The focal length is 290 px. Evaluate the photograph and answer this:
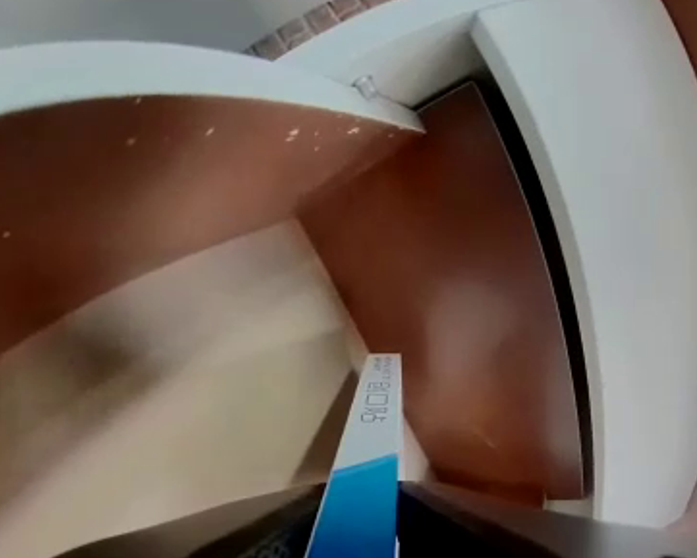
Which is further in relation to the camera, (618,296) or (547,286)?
(547,286)

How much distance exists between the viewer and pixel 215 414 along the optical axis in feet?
0.373

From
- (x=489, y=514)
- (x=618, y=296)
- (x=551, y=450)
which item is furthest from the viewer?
(x=551, y=450)

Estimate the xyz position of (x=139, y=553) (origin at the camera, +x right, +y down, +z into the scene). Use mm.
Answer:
(-43, 50, 34)

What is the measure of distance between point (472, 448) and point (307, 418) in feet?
0.443

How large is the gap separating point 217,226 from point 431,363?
0.144 metres

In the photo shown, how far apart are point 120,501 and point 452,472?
9.34 inches

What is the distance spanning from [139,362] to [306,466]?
3.82 inches

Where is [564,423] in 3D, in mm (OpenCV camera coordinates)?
(134, 84, 138)

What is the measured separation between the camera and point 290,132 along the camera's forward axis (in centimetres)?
7.6

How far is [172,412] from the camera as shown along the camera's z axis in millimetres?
102

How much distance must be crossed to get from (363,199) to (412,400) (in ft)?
0.466

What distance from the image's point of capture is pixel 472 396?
16.9 centimetres

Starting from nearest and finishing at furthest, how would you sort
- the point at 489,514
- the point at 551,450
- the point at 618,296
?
the point at 489,514 < the point at 618,296 < the point at 551,450

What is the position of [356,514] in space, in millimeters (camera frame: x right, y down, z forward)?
(1, 70, 70)

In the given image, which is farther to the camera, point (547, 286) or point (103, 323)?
point (547, 286)

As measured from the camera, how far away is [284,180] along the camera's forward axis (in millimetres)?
111

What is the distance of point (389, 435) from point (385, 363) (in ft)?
0.157

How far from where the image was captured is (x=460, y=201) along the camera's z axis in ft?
0.435

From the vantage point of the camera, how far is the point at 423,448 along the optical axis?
21.1 centimetres

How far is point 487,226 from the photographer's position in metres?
0.130

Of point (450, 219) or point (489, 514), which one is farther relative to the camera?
point (450, 219)

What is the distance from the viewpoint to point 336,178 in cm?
14.3
